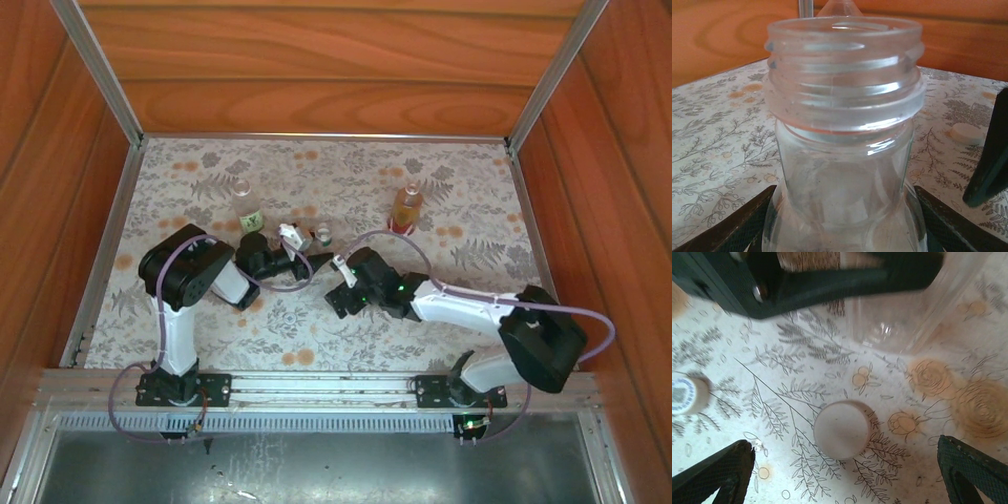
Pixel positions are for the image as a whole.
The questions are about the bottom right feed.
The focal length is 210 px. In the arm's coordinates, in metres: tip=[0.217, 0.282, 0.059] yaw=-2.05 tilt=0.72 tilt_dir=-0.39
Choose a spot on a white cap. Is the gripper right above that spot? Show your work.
White cap: at (841, 429)
Going straight down, the gripper lands at: (850, 443)
Gap right in the image ≈ -0.005 m
Gap up in the image ≈ 0.010 m
Image right, in the arm's axes = (cos(yaw), sin(yaw)) = (cos(-2.05), sin(-2.05)) = (-0.461, -0.887)
Image up, in the arm's axes = (-sin(yaw), cos(yaw)) = (0.887, -0.461)
Move = gap right · image right + gap up · image up = -0.005 · (-0.461, -0.887) + 0.010 · (0.887, -0.461) = (0.011, 0.000) m
Goal = tip + move = (0.217, 0.282) + (0.011, 0.000) = (0.228, 0.282) m
Length of the move = √(0.011² + 0.000²) = 0.011 m
Lined up (within 0.02 m)? 0.011 < 0.02, so yes
